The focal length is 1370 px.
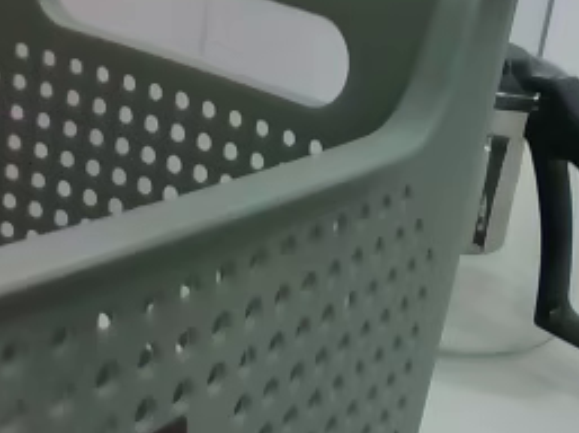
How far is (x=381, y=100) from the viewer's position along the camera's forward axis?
39.2 cm

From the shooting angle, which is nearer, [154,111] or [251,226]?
[251,226]

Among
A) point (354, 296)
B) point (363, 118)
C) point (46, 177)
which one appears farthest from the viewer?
point (46, 177)

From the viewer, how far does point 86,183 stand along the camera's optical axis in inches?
18.01

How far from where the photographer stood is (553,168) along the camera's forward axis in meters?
0.55

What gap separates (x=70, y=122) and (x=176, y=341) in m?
0.23

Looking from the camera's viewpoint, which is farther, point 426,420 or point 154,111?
point 426,420

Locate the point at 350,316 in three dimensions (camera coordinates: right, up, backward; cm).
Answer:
(1.3, -2.2, -30.0)

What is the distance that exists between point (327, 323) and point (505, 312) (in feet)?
1.12

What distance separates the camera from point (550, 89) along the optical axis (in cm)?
53.8

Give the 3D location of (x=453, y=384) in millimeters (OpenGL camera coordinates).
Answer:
(67, -68, -553)

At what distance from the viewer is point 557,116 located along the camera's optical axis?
0.54 m

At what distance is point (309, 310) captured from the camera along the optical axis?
11.05 inches

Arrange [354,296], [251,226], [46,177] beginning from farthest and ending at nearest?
[46,177] > [354,296] > [251,226]

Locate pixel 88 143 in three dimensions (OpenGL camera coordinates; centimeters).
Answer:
(-6.4, 2.3, -45.4)

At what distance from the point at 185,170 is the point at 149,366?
204mm

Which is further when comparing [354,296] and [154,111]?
[154,111]

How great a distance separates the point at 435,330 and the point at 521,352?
0.797 feet

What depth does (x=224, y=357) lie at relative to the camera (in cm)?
25.6

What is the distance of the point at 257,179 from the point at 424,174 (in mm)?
73

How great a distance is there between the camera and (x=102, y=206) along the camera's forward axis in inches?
17.98

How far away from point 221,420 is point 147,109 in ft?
0.64

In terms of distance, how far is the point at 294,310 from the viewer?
0.28m
